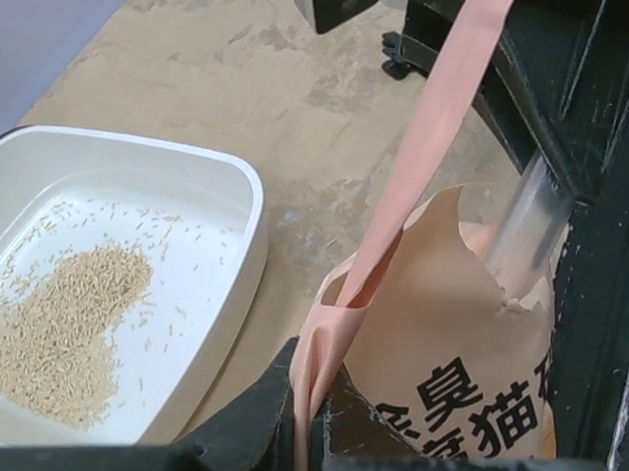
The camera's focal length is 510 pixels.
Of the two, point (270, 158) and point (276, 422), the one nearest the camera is point (276, 422).
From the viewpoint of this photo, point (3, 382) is 0.471 m away.
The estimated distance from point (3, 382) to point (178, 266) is 0.191 m.
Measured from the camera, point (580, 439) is 0.309 m away.
